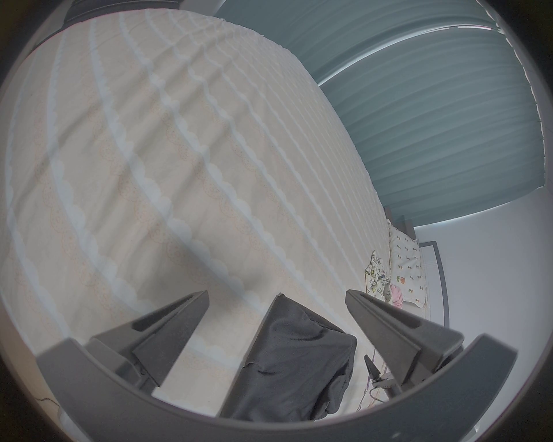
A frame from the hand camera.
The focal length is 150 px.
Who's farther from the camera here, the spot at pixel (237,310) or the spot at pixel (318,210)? the spot at pixel (318,210)
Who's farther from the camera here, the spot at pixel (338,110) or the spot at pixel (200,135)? the spot at pixel (338,110)
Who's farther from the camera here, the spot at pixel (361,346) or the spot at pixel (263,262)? the spot at pixel (361,346)
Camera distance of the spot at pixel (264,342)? approximately 147 mm
